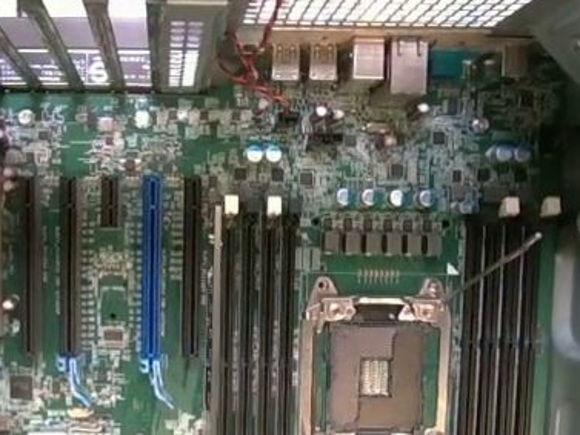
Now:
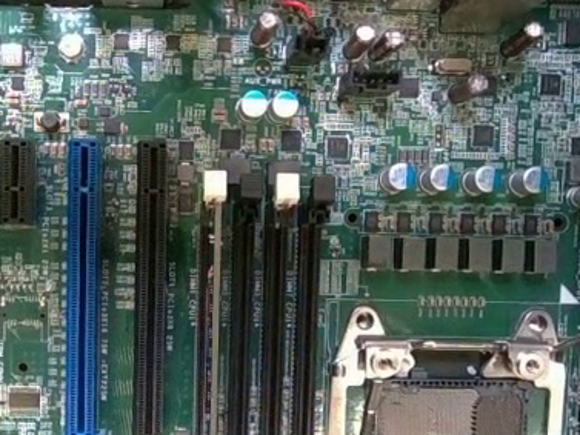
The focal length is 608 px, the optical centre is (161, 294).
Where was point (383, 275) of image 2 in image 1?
[335, 257]
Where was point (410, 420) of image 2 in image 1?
[352, 347]
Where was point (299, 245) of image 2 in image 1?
[282, 239]
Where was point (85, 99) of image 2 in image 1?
[150, 150]
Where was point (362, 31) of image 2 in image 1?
[319, 109]
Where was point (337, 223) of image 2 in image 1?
[306, 225]
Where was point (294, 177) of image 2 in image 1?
[278, 198]
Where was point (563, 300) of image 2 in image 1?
[449, 272]
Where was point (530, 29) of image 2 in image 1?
[421, 107]
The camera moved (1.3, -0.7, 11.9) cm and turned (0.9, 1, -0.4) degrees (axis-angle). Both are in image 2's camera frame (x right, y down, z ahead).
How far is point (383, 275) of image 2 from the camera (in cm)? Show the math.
In image 1: (335, 257)
Lens distortion: small
Corrected for the turn = (335, 257) rotated by (-0.9, -1, 0.4) degrees = (324, 268)
Parallax in x = 324 - 383 = -59 px
Pixels from centre = 324 - 161 = 163 px
Depth = (focal length * move right - pixels from centre * move ahead) / parallax = (608 * 1.3 - 163 * 11.9) / (-59) = (790.4 - 1939.7) / (-59) = -1149.3 / (-59) = 19.5 cm
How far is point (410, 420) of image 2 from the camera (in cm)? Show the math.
In image 1: (352, 347)
Lens distortion: small
Corrected for the turn = (352, 347) rotated by (-0.9, -1, 0.4) degrees = (340, 358)
Parallax in x = 340 - 410 = -70 px
Pixels from centre = 340 - 161 = 179 px
Depth = (focal length * move right - pixels from centre * move ahead) / parallax = (608 * 1.3 - 179 * 11.9) / (-70) = (790.4 - 2130.1) / (-70) = -1339.7 / (-70) = 19.1 cm
